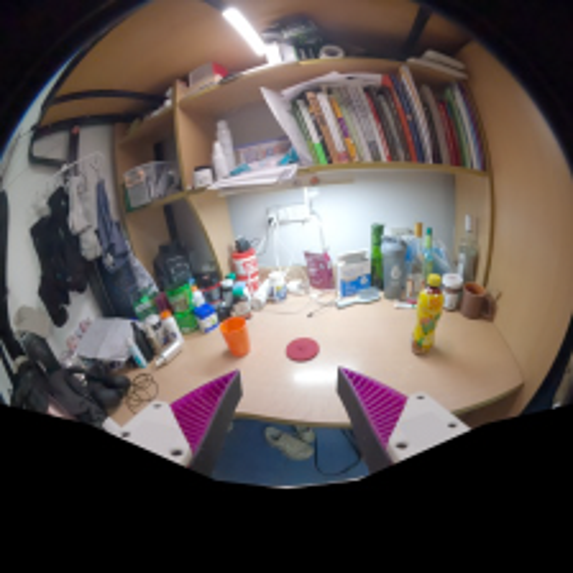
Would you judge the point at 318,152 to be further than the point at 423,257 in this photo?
No

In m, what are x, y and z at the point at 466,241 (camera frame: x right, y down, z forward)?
(0.622, -0.151, 0.574)

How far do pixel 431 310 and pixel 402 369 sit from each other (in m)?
0.159

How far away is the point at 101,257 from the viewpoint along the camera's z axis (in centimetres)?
64.2

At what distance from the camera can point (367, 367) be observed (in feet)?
1.627

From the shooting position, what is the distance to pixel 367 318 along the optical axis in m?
0.678

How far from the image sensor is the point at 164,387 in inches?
19.87

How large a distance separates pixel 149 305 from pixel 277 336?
498 millimetres

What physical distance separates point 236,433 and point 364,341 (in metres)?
1.104

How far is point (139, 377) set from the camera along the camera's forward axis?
540mm

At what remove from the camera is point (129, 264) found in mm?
728

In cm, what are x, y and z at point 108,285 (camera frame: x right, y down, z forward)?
(-73.4, 0.0, 69.2)

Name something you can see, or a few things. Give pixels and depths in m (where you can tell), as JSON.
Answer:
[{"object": "desk", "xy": [384, 359], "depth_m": 0.504}, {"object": "orange cup", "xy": [236, 331]}, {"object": "yellow bottle", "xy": [428, 313], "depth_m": 0.419}]

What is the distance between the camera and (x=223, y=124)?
630 millimetres

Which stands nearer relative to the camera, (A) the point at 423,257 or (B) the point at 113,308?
(A) the point at 423,257

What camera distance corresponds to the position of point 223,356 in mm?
611

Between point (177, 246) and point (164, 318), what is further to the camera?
point (177, 246)

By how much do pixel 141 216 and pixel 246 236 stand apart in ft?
1.765
